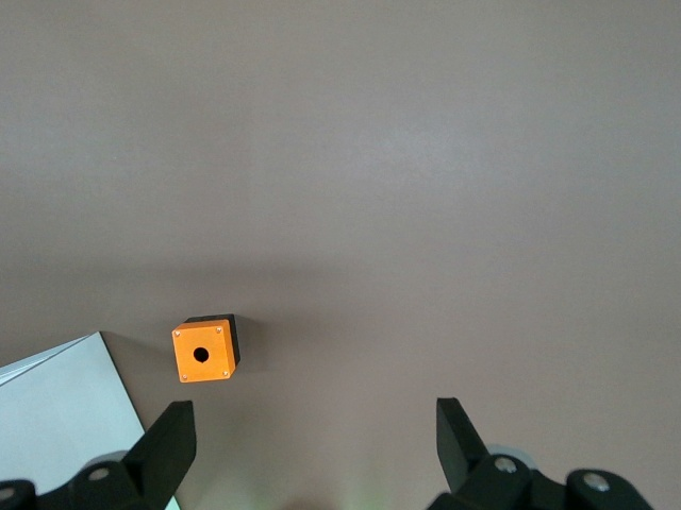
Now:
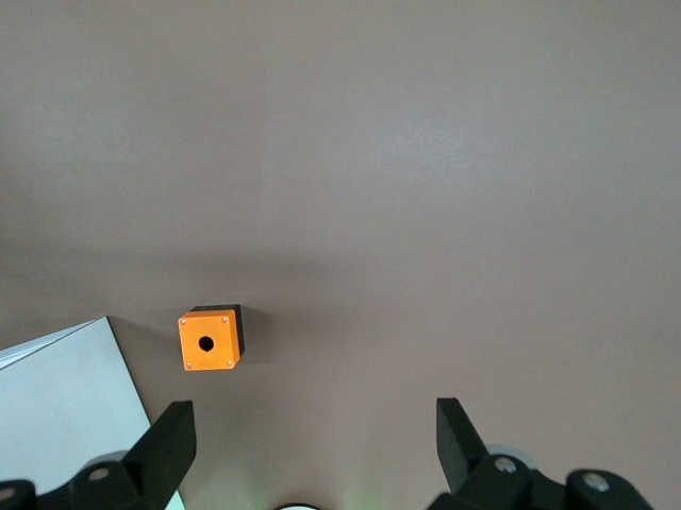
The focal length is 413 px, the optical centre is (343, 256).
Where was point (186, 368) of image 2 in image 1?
[182, 379]
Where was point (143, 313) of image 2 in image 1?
[136, 327]
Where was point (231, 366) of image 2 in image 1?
[227, 375]
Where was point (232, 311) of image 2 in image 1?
[226, 321]
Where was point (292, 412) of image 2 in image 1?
[290, 420]
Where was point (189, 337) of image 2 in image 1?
[184, 348]
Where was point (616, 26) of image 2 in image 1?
[593, 25]
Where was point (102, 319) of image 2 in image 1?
[95, 334]
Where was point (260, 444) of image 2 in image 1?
[259, 453]
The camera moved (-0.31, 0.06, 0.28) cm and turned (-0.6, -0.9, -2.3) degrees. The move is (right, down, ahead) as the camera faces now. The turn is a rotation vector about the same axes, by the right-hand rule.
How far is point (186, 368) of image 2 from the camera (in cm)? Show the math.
Same point in image 1: (182, 379)
Lens distortion: small
Without the rotation = (182, 379) rotated by (0.6, 0.9, 2.3) degrees = (185, 367)
Parallax in x = 185 - 186 = -1 px, too small to triangulate
Depth ~ 57.8 cm
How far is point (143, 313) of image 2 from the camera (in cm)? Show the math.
Same point in image 1: (136, 327)
Lens distortion: small
Without the rotation = (136, 327) rotated by (0.6, 0.9, 2.3) degrees = (142, 314)
Parallax in x = 142 - 143 = -1 px, too small to triangulate
Depth ~ 63.2 cm
